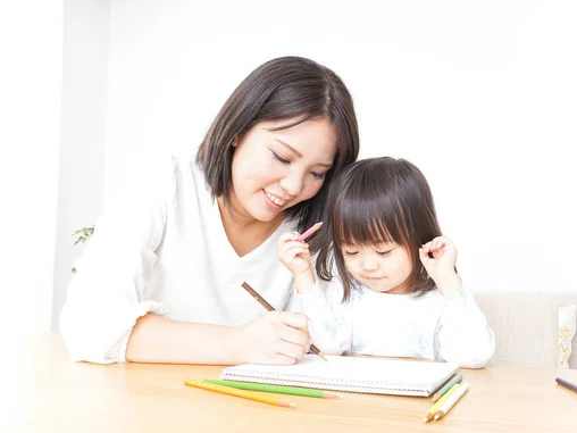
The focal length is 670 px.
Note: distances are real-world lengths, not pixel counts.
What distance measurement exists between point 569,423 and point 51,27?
3.31m

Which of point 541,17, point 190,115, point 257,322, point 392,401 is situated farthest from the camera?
point 190,115

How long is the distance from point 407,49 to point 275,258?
220cm

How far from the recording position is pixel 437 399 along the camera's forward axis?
0.73m

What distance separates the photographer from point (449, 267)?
1244 millimetres

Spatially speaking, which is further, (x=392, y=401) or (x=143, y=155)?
(x=143, y=155)

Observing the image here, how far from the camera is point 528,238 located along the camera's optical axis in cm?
311

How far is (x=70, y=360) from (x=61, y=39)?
281 centimetres

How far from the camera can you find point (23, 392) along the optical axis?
2.43ft

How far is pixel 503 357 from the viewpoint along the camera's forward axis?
5.28 ft

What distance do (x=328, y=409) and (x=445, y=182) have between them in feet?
8.81

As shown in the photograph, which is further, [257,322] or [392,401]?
[257,322]

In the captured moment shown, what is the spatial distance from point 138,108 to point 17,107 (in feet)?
2.68

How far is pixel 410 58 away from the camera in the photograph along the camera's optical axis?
3.37 m

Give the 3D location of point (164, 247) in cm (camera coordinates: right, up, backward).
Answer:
(-25, -6, -136)

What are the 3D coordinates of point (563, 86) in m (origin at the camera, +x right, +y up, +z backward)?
(1.25, 0.59, -3.00)

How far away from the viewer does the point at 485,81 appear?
3227 millimetres

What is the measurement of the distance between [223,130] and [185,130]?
8.35 feet

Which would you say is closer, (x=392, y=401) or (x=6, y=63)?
(x=392, y=401)

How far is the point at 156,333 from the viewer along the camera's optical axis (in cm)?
101

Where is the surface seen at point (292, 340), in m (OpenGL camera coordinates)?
(0.01, -0.17, -0.94)

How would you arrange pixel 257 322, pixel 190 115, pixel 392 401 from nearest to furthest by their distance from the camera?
1. pixel 392 401
2. pixel 257 322
3. pixel 190 115

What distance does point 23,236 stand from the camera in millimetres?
3230
